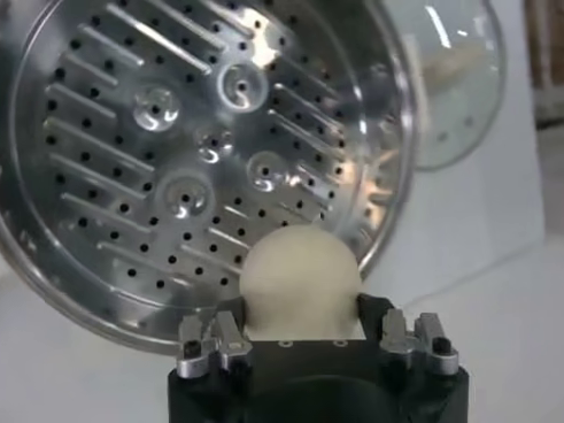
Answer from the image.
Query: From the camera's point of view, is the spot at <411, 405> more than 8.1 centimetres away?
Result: Yes.
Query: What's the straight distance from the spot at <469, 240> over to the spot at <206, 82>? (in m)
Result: 0.50
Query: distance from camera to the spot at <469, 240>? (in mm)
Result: 614
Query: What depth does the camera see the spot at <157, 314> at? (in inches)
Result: 12
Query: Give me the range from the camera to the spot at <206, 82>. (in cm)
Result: 31
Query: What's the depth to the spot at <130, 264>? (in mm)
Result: 308
